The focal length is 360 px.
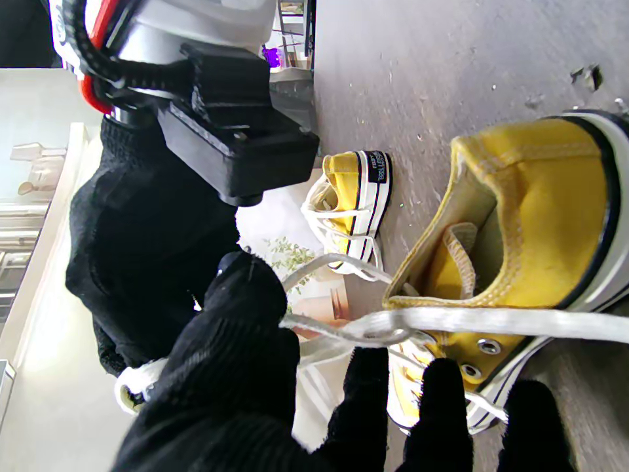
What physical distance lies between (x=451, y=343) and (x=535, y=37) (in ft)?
0.435

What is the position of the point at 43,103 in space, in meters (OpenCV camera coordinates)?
(-0.584, -0.285, 0.824)

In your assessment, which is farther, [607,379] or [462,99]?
[462,99]

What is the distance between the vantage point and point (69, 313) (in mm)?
597

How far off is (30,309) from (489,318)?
2.335 feet

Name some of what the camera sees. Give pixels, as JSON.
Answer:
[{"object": "white lace", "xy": [521, 323]}]

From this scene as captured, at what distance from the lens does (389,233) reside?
371 millimetres

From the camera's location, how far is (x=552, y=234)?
90 mm

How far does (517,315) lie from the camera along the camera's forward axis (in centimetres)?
10.1

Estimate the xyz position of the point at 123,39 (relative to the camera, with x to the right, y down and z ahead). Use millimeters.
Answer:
(-55, -56, 109)

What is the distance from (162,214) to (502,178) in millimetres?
135

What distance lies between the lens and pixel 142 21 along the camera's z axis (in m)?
0.105

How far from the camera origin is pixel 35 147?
76.6cm

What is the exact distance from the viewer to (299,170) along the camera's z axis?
12.2 cm

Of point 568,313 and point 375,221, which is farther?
point 375,221

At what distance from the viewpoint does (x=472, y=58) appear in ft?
0.645

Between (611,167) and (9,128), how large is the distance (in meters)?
1.006
